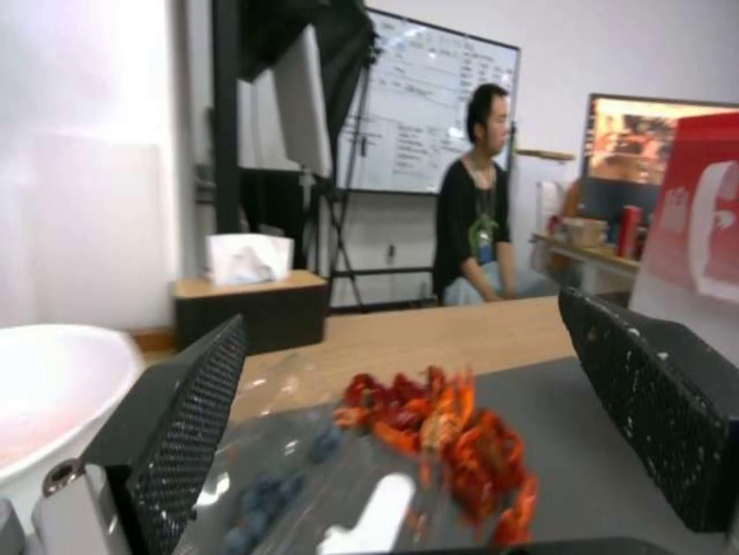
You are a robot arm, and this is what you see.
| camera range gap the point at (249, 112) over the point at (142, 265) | 171 cm. |
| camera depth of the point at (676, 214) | 46 cm. |
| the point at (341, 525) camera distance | 33 cm. |
